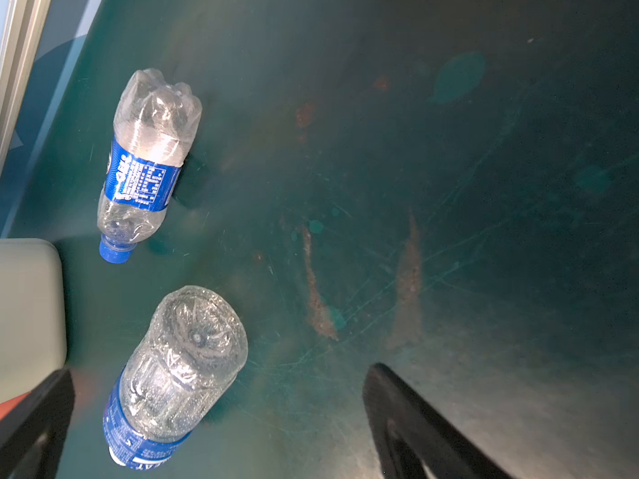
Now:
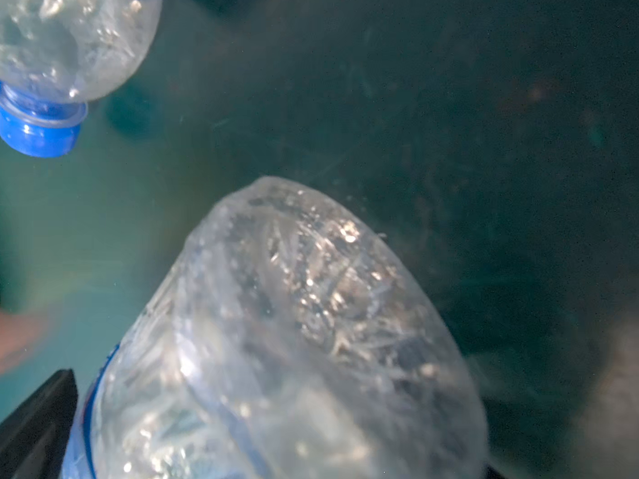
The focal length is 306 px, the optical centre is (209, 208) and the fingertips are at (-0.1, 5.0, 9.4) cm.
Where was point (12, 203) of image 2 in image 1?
[91, 286]
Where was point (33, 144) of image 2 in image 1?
[111, 257]
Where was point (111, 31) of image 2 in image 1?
[146, 221]
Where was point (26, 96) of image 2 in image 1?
[113, 240]
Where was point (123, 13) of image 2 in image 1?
[150, 217]
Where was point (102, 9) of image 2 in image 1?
[143, 216]
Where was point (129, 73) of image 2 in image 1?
[153, 232]
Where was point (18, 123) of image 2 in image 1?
[108, 249]
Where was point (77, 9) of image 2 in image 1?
[134, 217]
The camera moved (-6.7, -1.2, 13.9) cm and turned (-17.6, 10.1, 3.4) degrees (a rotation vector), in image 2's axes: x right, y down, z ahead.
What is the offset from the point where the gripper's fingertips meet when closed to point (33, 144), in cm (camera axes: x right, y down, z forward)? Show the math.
Match in image 1: (111, 257)
Lens distortion: small, but non-square pixels can throw off triangulation
Depth by eye ≈ 11.7 cm
Right of the camera ≈ -6.8 cm
Down from the camera ≈ -2.3 cm
Offset = (right, down, depth) - fingertips = (-6.8, -2.3, 11.7) - (-0.1, 5.0, 9.4) = (-6.7, -7.3, 2.3) cm
Between the fingers? no
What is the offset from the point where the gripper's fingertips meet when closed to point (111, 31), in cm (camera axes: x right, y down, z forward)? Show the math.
Match in image 1: (146, 221)
Lens distortion: small, but non-square pixels can throw off triangulation
Depth by eye ≈ 8.9 cm
Right of the camera ≈ -2.9 cm
Down from the camera ≈ -4.8 cm
Offset = (right, down, depth) - fingertips = (-2.9, -4.8, 8.9) - (-0.1, 5.0, 9.4) = (-2.8, -9.8, -0.5) cm
Between the fingers? no
